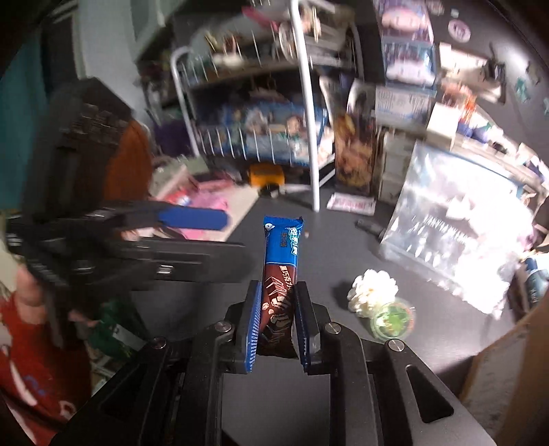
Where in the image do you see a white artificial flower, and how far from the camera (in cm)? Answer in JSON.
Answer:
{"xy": [372, 295], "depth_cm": 19.5}

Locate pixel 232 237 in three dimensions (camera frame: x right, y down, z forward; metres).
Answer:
(-0.067, 0.006, 0.340)

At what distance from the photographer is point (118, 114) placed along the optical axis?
0.11 meters

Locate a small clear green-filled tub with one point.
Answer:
(393,317)

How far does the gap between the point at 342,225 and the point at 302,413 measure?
0.27m

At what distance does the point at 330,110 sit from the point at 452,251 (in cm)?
30.4

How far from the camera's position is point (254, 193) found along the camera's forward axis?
42.3 cm

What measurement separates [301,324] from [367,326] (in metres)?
0.15

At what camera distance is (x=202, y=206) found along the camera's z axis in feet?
1.18

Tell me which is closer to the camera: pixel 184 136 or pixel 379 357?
pixel 379 357

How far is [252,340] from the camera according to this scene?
7.7 centimetres

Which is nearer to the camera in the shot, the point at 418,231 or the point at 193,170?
the point at 418,231

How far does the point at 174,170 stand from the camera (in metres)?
0.41

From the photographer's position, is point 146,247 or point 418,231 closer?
point 146,247

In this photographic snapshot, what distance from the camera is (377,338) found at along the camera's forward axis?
0.18m

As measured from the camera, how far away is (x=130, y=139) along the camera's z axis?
0.27m

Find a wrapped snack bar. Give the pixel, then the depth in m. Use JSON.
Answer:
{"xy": [281, 267], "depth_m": 0.130}

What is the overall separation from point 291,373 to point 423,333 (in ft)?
0.49

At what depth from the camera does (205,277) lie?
88 millimetres

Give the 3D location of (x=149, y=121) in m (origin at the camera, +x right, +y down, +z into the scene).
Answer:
(-0.417, -0.378, 0.544)

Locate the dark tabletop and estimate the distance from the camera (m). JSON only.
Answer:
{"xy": [326, 254], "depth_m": 0.283}
